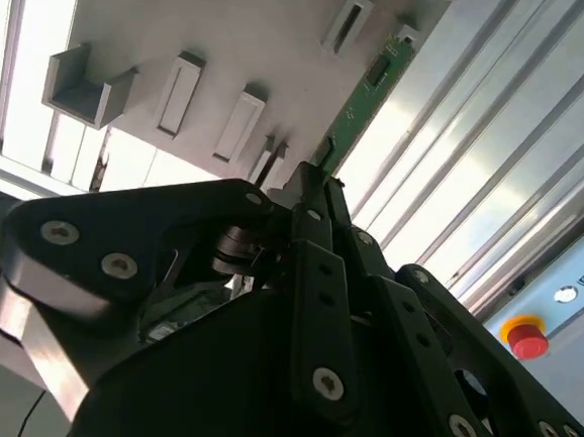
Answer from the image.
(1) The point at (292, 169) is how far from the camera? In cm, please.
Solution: It's roughly 30.4 centimetres from the lens.
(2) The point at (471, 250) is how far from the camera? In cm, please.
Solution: It's roughly 34.9 centimetres from the lens.
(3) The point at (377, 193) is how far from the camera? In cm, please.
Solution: It's roughly 32.3 centimetres from the lens.
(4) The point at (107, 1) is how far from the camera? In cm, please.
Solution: It's roughly 24.8 centimetres from the lens.
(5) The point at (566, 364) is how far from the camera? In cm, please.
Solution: It's roughly 38.0 centimetres from the lens.
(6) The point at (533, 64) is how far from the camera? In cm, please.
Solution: It's roughly 26.4 centimetres from the lens.
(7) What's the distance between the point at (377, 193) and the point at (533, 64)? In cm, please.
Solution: I get 13.8 centimetres.
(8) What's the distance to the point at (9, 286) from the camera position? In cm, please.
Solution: Roughly 7.1 centimetres.
